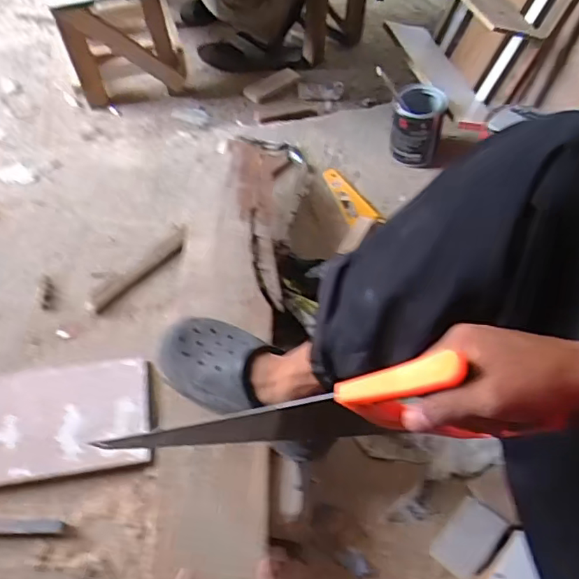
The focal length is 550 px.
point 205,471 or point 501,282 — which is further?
point 205,471

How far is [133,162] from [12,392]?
1.784 ft

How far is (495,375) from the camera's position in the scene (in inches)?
13.34

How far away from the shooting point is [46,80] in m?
1.396

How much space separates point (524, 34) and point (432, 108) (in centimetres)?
22.0

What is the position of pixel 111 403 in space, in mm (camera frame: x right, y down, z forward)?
(-270, 175, 836)

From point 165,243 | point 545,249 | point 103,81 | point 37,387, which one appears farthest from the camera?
point 103,81

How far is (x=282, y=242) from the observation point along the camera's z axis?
1034mm

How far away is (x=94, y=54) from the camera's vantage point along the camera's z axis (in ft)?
4.133

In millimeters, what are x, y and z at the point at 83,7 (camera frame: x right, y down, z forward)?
(-410, -562, 1141)

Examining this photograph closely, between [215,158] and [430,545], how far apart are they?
0.755m

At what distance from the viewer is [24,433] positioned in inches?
31.41

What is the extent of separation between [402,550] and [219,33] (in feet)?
4.316

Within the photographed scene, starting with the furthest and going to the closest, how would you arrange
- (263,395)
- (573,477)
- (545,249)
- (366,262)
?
1. (263,395)
2. (366,262)
3. (573,477)
4. (545,249)

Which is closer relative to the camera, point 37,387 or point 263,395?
point 263,395

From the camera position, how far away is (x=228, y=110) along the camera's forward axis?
1340 millimetres

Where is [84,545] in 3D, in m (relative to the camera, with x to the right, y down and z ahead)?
(-0.272, 0.340, 0.721)

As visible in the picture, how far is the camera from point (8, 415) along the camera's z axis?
2.680ft

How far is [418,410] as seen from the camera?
367 mm

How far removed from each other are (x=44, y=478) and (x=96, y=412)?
0.371 feet

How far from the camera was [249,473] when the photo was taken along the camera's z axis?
696mm

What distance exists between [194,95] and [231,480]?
1013 mm

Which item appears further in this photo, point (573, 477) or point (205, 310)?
point (205, 310)
